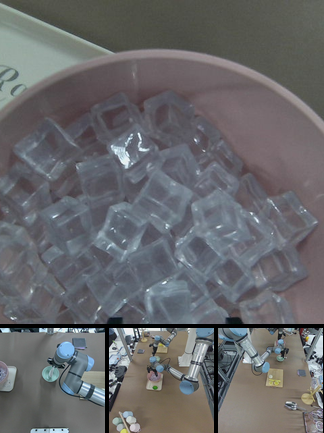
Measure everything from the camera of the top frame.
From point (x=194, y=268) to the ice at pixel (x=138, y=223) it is 0.04 m.
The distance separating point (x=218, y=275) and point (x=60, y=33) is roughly 0.18 m.
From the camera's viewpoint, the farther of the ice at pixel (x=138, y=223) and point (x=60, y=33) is point (x=60, y=33).
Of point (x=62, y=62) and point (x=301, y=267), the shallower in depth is point (x=301, y=267).
